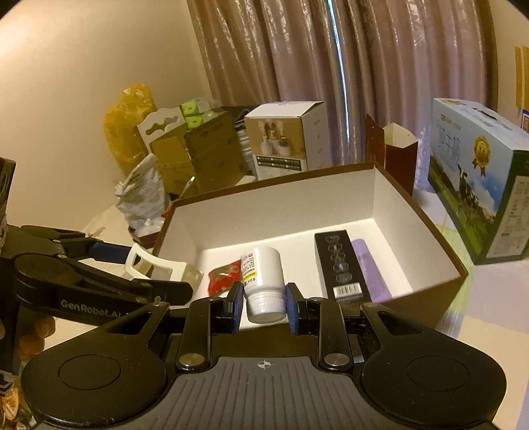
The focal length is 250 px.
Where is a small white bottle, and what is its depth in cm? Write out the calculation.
Location: (263, 281)
Endpoints: (259, 247), (268, 323)
Span in pixels = √((268 - 259)² + (323 - 247)²) = 77 px
True span ≈ 4.4 cm
Depth = focal length · true span / span in pixels = 250 · 4.4 / 77 = 14.3 cm
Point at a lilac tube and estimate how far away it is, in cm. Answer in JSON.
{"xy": [379, 291], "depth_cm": 29.5}
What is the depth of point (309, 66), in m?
1.16
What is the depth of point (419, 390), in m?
0.04
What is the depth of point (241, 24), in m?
1.12
